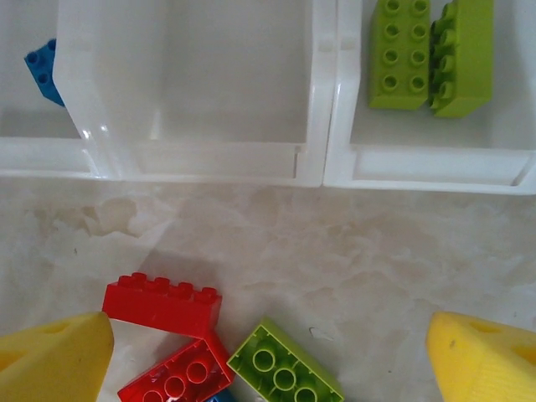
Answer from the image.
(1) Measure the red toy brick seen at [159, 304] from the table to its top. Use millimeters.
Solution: 32 mm
